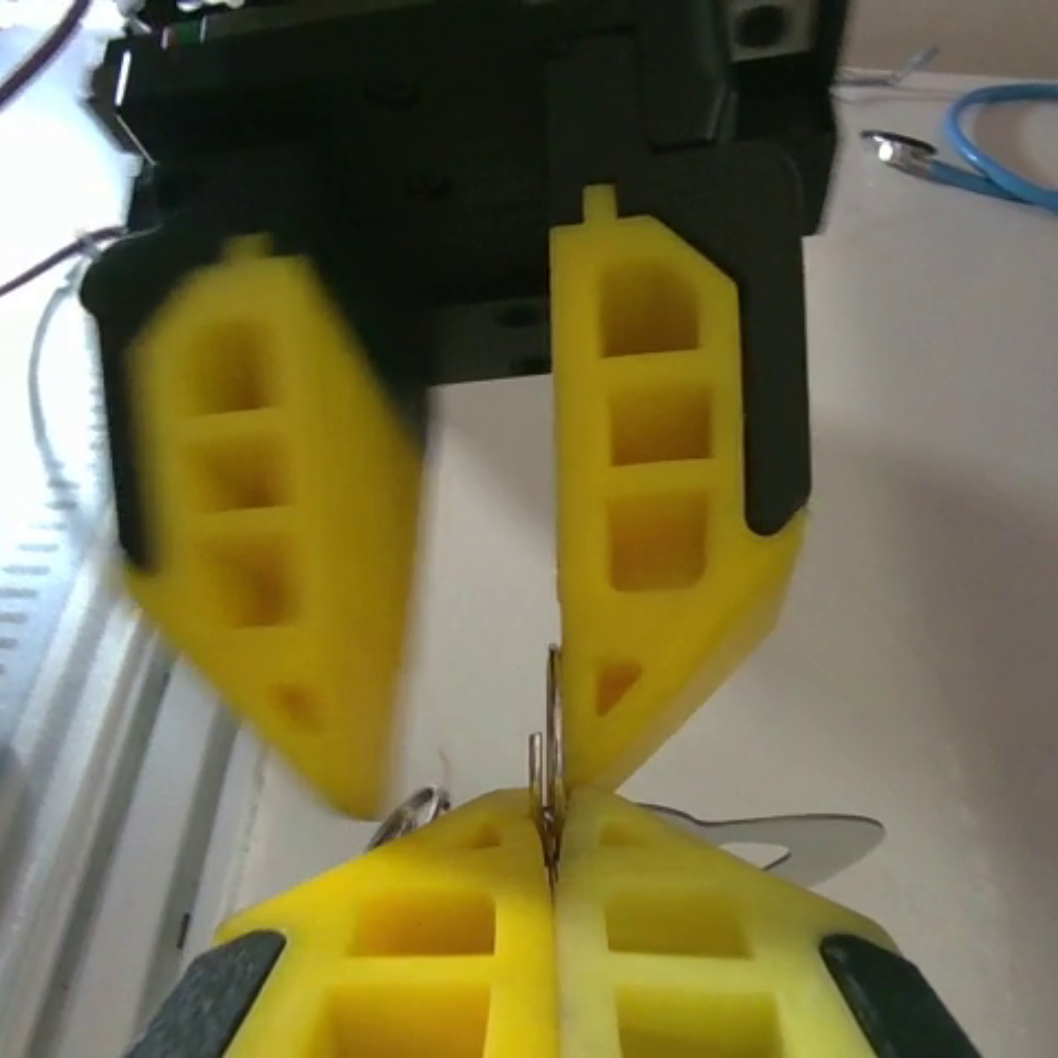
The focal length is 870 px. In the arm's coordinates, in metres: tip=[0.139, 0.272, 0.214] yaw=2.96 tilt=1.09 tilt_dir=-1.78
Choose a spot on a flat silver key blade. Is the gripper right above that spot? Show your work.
Flat silver key blade: at (810, 838)
Spot straight below the gripper: (514, 1032)
Error right in the image ≈ 0.099 m
Error up in the image ≈ 0.059 m
Image right, in the arm's axes = (cos(yaw), sin(yaw)) = (cos(2.96), sin(2.96)) = (-0.984, 0.181)
Image up, in the arm's axes = (-sin(yaw), cos(yaw)) = (-0.181, -0.984)
Move = error right × image right + error up × image up = 0.099 × (-0.984, 0.181) + 0.059 × (-0.181, -0.984) = (-0.108, -0.040) m
Target = tip + move = (0.139, 0.272) + (-0.108, -0.040) = (0.031, 0.232) m
Length of the move = √((-0.108)² + (-0.040)²) = 0.115 m
Lined up (within 0.02 m)? 0.115 ≥ 0.02, so no
